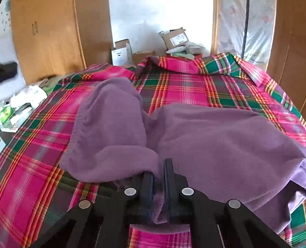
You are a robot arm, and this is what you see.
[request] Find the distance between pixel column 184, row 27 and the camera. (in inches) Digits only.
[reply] 44.2
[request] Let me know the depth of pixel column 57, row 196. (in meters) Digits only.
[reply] 0.172
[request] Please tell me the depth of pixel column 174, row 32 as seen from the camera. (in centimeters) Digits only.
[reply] 108.0
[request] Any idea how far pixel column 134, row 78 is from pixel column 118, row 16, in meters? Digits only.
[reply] 1.152
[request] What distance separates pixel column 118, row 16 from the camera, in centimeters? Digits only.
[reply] 112.0
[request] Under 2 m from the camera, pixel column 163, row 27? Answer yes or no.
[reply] Yes.
